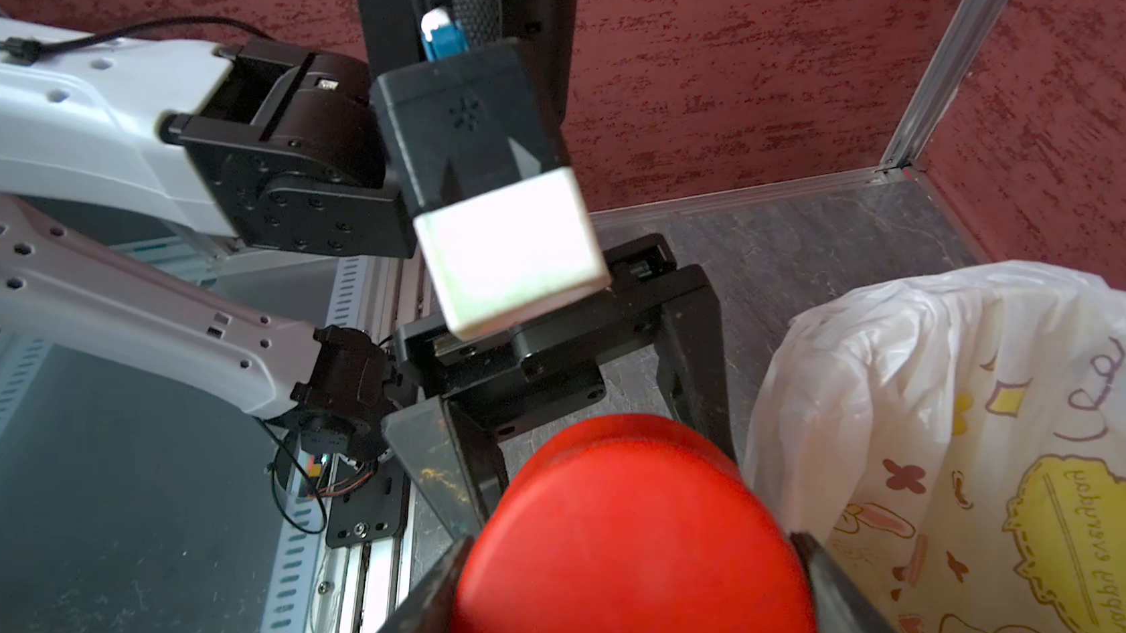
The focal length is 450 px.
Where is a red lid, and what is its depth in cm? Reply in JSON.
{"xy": [635, 599], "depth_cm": 7.5}
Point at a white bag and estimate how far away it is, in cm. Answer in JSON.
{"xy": [1019, 454], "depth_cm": 23.5}
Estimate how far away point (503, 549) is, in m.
0.08
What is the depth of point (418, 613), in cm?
7.5
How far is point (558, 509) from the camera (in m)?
0.08
